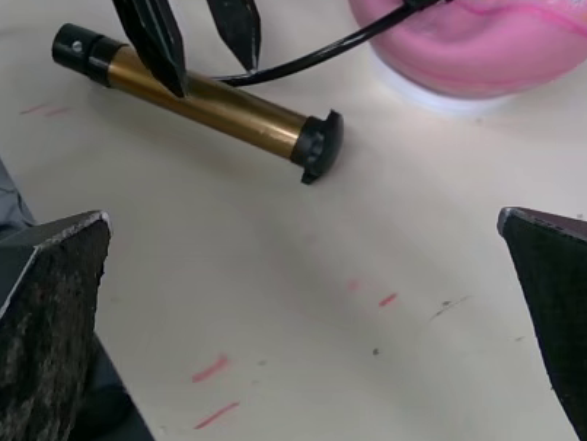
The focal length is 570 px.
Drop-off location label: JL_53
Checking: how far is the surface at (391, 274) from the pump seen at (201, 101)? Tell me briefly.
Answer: ~14.6 centimeters
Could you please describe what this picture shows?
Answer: A gold-coloured cylinder with black ends lies on a pale surface near a black cable or hose and a rounded pink object, with dark gripper fingers visible at the edges.
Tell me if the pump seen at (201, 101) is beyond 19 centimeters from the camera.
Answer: yep
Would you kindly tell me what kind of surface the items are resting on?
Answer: They are resting on a pale, off-white surface with some red and dark marks on it.
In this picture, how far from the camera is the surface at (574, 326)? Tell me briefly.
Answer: Roughly 8.5 centimeters from the viewpoint.
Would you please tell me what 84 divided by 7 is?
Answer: 84 divided by 7 is 12.
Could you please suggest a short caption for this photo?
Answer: A gripper's view of a gold and black tube beside something pink.
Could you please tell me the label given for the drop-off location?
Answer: The drop-off location label is JL_53.
